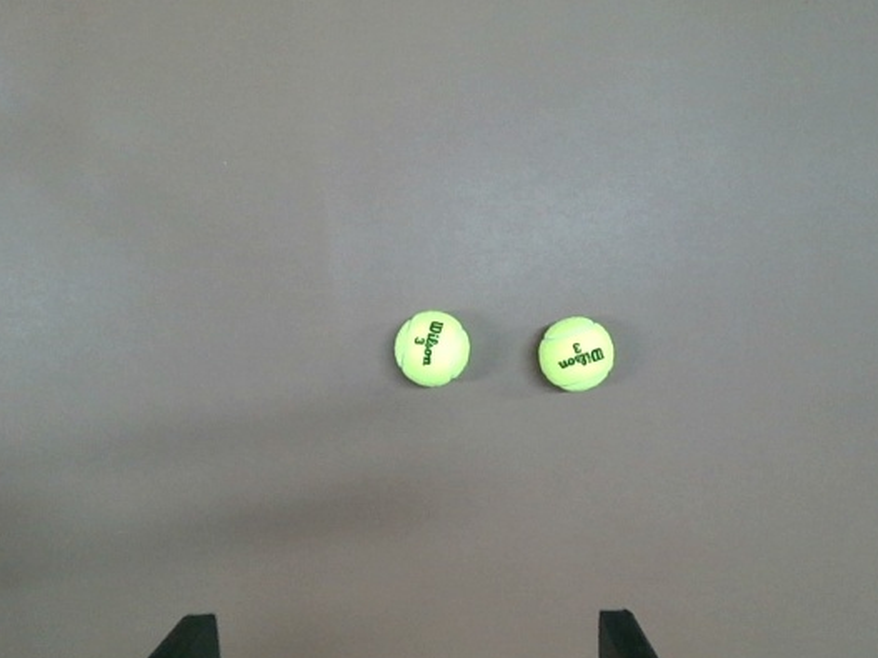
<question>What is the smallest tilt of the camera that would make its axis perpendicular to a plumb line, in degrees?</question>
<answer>87</answer>
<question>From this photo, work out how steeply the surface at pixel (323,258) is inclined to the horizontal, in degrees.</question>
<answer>0</answer>
